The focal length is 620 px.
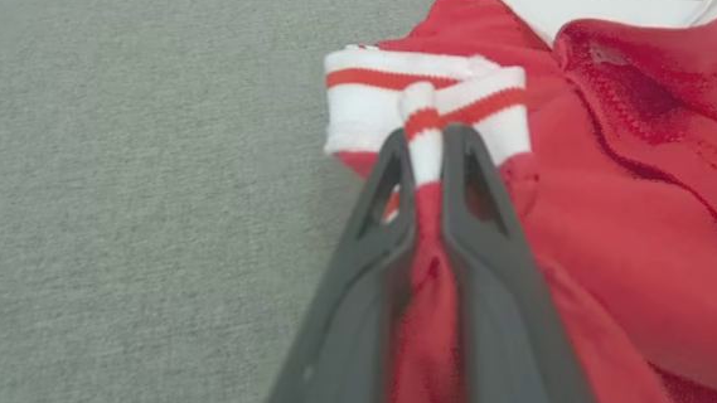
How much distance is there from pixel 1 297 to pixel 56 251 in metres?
0.019

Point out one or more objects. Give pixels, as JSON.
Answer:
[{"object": "striped cuff", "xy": [420, 96]}]

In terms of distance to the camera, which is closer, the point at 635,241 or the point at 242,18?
the point at 635,241

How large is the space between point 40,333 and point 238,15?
6.39 inches

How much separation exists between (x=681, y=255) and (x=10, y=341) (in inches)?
7.03

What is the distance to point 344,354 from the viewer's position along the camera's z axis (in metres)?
0.069

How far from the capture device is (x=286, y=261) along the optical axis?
190 millimetres

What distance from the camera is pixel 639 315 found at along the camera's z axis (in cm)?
13.0

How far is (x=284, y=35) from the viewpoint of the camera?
266 millimetres

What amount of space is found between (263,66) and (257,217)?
7.9 cm

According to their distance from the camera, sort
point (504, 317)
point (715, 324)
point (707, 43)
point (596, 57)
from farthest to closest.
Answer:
point (596, 57), point (707, 43), point (715, 324), point (504, 317)

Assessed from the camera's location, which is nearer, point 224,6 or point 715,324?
point 715,324

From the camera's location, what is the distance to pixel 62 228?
0.204m

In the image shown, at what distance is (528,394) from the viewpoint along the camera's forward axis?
0.063 meters

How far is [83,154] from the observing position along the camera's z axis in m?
0.225

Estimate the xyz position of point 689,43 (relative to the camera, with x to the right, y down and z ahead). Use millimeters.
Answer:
(98, -46, 166)

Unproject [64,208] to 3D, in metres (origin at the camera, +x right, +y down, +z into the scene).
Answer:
(-0.095, 0.002, 0.209)

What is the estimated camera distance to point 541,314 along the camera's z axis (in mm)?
70
